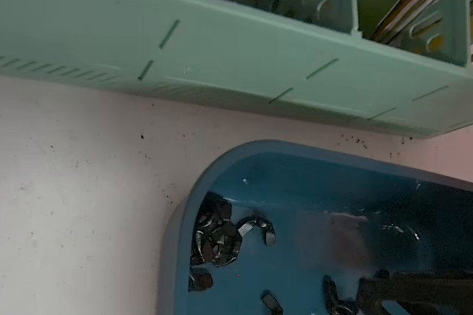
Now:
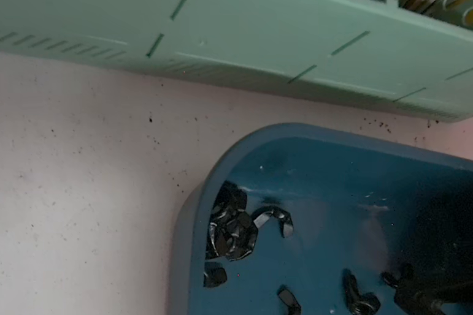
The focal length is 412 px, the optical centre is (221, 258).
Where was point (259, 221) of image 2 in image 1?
[243, 230]
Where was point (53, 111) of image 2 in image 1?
[52, 128]
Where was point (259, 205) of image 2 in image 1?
[243, 215]
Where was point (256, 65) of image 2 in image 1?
[238, 87]
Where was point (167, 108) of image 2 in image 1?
[157, 126]
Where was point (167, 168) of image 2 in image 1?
[157, 180]
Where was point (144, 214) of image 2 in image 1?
[136, 223]
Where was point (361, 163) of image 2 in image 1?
[335, 176]
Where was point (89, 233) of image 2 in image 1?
[85, 241]
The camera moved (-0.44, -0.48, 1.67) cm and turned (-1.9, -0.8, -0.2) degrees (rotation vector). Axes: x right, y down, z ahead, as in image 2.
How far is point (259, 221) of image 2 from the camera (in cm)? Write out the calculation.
Same point in image 1: (243, 230)
Lens distortion: small
Corrected for the turn = (243, 230) rotated by (1.9, 0.8, 0.2) degrees = (249, 216)
Disparity in x = 249 - 259 = -10 px
Pixels from centre = 249 - 221 = 28 px
Depth = (focal length × move right - pixels from centre × move ahead) / disparity = (412 × (-0.44) - 28 × 1.67) / (-10) = (-181.28 - 46.76) / (-10) = -228.04 / (-10) = 22.8 cm
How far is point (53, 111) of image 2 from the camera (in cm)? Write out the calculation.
Same point in image 1: (52, 128)
Lens distortion: small, but non-square pixels can throw off triangulation
Estimated depth ≈ 19.2 cm
